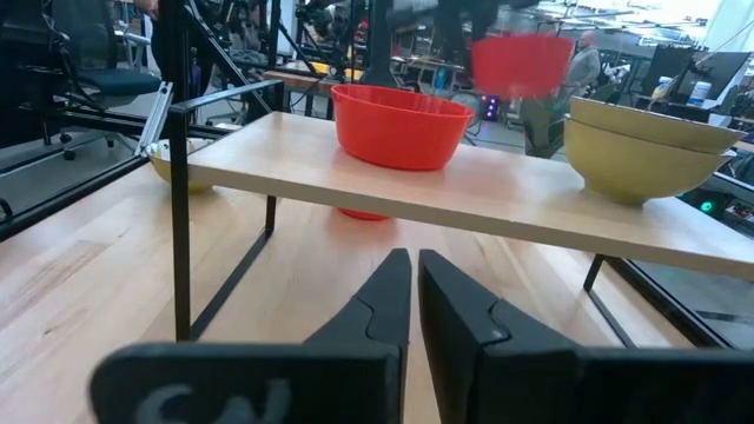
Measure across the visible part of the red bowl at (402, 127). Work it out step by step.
True size ~ 9.9 cm
Opposite edges: (336, 117), (458, 141)
Size in pixels = sqrt((458 - 336)**2 + (141 - 117)**2) = 124 px
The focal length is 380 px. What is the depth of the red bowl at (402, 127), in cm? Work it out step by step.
Distance = focal length * true size / size in pixels = 380 * 9.9 / 124 = 30.3 cm
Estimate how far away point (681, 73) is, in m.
2.71
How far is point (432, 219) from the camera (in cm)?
24.7
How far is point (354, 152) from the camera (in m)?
0.31
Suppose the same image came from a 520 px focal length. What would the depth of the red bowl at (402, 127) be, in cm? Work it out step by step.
Distance = focal length * true size / size in pixels = 520 * 9.9 / 124 = 41.5 cm
